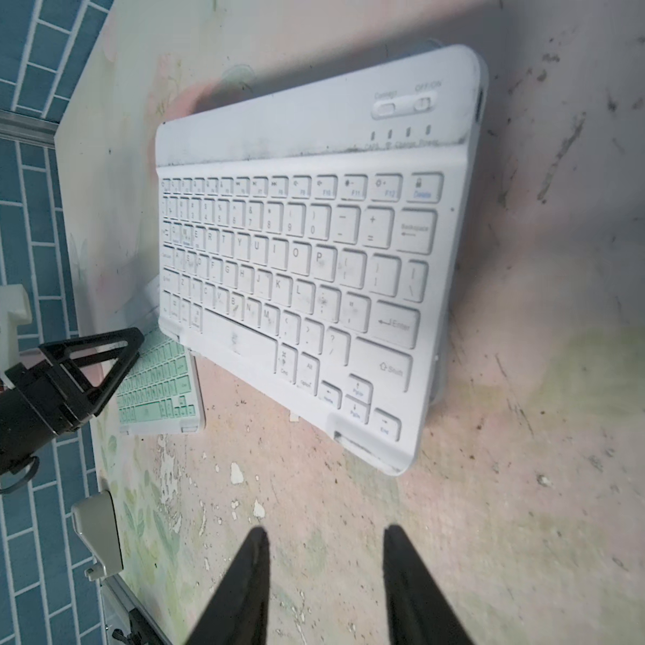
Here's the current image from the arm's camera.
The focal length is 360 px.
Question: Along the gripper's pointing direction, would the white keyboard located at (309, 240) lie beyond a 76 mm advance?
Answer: yes

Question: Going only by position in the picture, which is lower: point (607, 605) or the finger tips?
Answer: point (607, 605)

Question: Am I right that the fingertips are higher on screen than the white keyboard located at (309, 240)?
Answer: no

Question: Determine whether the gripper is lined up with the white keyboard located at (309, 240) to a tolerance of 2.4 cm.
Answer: no

